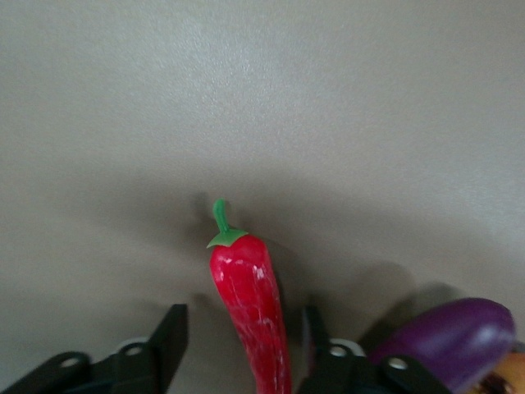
Operator: The gripper should point straight at the red chili located at (243, 275). How far must it move in each in-plane direction?
Options: left: 0.0 inches and down: 1.1 inches | left: 0.0 inches and up: 1.1 inches
Robot: left: 0.0 inches and up: 1.1 inches
Operator: Is it a move to the right to line the TCP up with the long purple eggplant located at (460, 338)?
Options: Yes | No
Robot: Yes
Operator: What's the depth to the long purple eggplant located at (460, 338)?
Options: 8.0 inches | 5.7 inches
Robot: 5.7 inches
